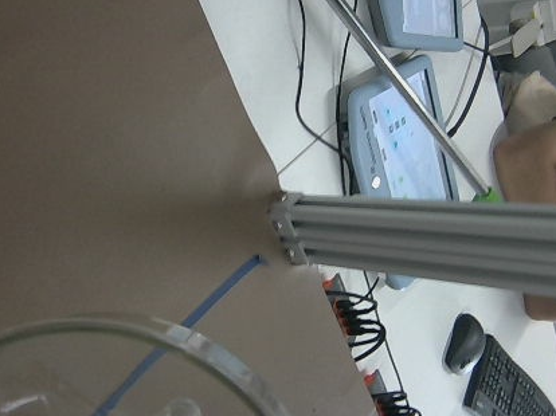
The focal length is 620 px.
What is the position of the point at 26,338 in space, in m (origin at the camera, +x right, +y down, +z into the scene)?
(-0.089, 0.047, 0.221)

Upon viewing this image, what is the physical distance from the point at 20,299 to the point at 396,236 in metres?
0.270

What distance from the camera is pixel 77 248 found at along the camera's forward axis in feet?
1.364

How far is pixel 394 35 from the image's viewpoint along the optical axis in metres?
0.846

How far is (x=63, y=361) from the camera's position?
230 mm

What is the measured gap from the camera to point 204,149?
49.6 cm

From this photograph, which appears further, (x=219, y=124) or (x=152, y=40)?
(x=219, y=124)

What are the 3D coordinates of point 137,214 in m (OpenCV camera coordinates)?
(-0.102, 0.004, 0.451)

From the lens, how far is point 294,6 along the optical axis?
725 mm

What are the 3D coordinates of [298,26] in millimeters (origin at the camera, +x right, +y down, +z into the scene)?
(25, -215, 736)

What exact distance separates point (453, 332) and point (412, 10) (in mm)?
480

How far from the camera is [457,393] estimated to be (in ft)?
3.143

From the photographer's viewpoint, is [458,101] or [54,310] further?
[458,101]

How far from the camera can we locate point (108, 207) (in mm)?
432

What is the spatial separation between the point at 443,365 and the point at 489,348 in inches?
4.78

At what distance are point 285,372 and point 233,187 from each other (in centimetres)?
18.3

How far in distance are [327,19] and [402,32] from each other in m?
0.146

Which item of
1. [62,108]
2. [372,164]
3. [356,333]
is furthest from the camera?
[372,164]

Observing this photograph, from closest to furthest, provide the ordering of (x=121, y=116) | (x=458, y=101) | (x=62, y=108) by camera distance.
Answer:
(x=62, y=108) → (x=121, y=116) → (x=458, y=101)

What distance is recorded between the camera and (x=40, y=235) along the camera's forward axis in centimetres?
39.6

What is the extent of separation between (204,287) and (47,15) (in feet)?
0.765

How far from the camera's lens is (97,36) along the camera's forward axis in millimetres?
420

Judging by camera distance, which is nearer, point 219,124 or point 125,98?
point 125,98
